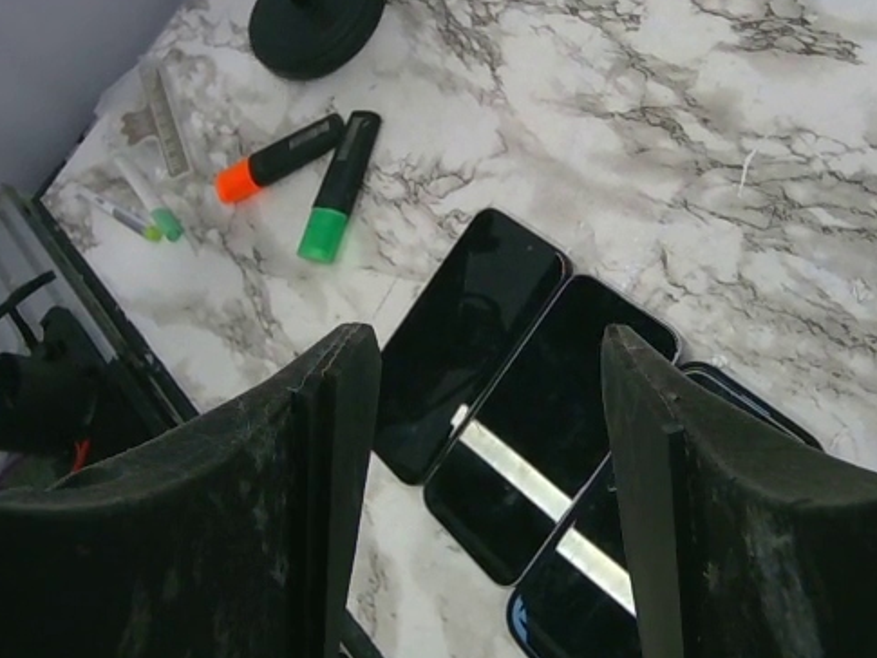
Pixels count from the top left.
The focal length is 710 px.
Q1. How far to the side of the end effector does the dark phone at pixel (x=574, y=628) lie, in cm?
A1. It comes to 3.2 centimeters right.

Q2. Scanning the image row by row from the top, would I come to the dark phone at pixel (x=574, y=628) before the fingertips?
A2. No.

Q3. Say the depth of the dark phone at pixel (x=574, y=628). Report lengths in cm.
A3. I'd say 30.7 centimeters.

